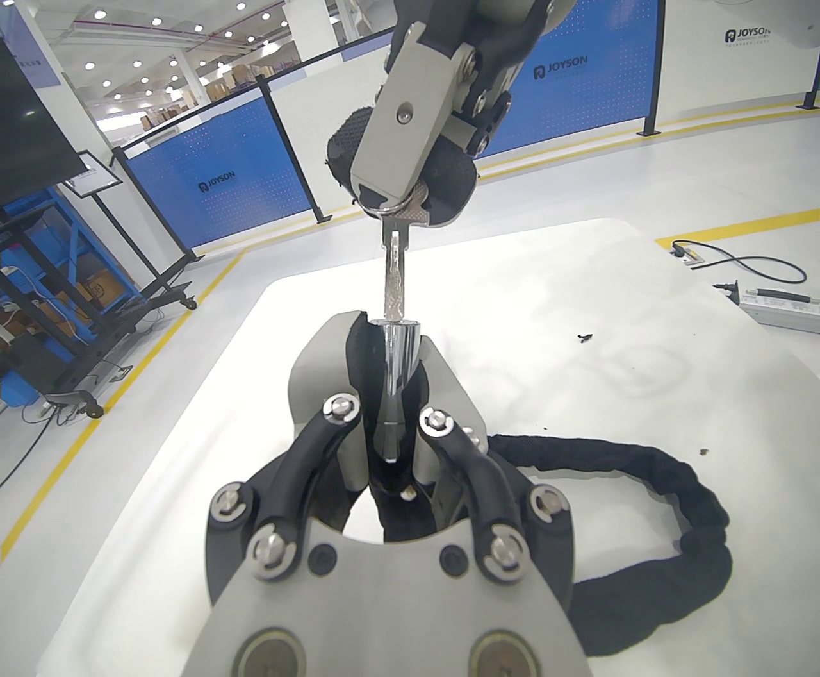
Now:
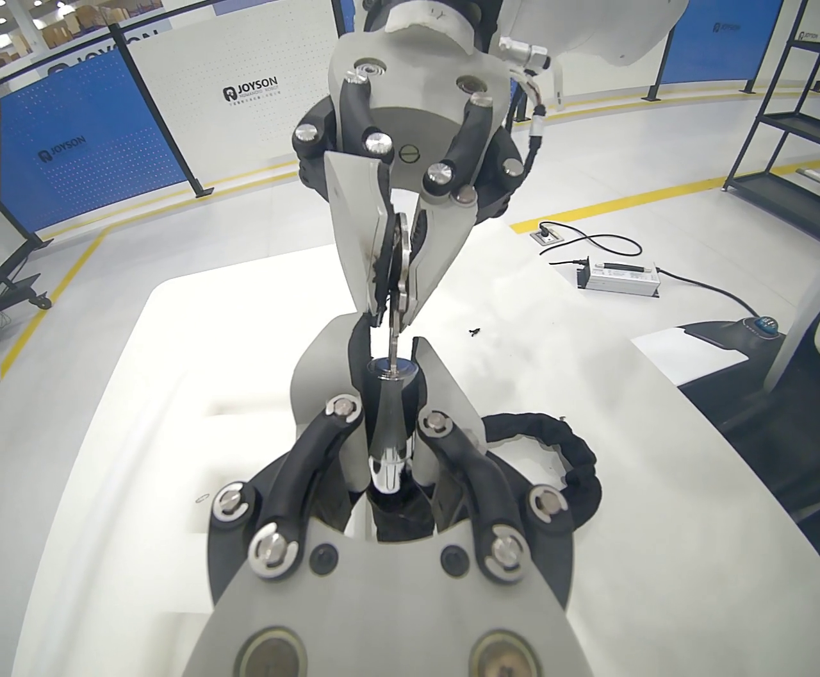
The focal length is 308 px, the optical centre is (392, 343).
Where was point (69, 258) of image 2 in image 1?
[215, 270]
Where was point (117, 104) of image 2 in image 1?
[261, 144]
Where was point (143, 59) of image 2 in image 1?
[282, 105]
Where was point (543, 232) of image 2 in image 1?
[677, 252]
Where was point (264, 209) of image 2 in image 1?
[372, 232]
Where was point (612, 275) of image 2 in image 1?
[769, 305]
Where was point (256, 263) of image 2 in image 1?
[357, 266]
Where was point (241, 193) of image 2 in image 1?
[355, 218]
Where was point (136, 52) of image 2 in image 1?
[277, 99]
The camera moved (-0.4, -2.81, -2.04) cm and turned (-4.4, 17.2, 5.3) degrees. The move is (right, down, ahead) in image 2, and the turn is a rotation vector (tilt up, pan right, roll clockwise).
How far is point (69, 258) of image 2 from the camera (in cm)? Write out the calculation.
Same point in image 1: (215, 270)
Lens distortion: too large to triangulate
Depth ≈ 212.9 cm
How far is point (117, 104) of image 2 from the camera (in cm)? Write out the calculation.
Same point in image 1: (261, 144)
Lens distortion: too large to triangulate
Depth ≈ 191.6 cm
